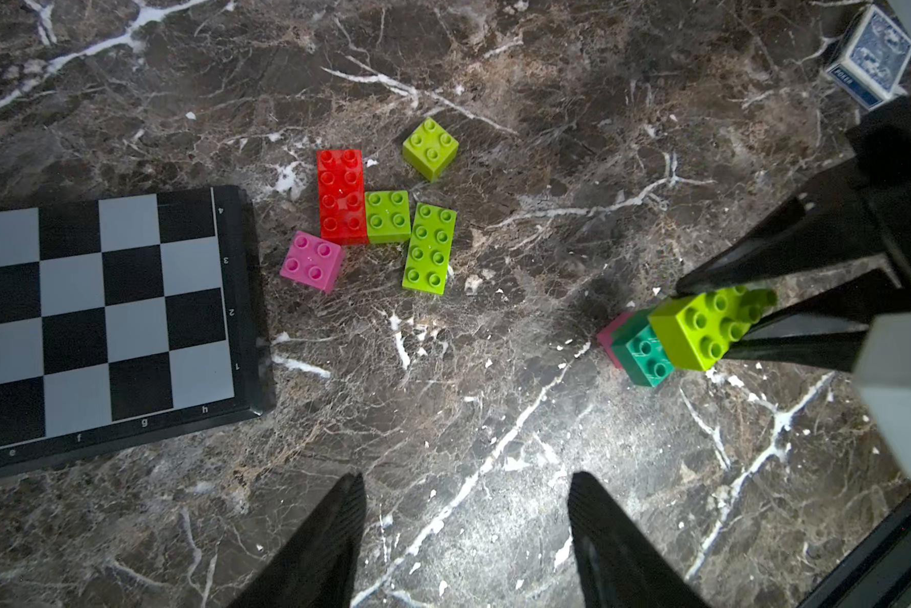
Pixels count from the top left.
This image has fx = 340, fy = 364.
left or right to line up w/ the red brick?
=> left
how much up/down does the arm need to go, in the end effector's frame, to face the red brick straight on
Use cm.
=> 3.5 up
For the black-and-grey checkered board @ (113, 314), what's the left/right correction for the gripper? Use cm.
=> 20.7 to the left
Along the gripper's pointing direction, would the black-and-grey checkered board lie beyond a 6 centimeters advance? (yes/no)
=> Yes
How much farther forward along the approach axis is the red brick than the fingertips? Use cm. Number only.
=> 18.8
